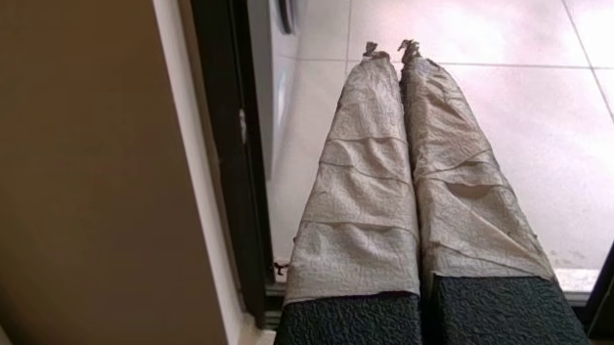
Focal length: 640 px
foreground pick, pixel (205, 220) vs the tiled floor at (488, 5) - Pixel (205, 220)
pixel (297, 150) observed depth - 1.311 metres
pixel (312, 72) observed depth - 1.480 metres
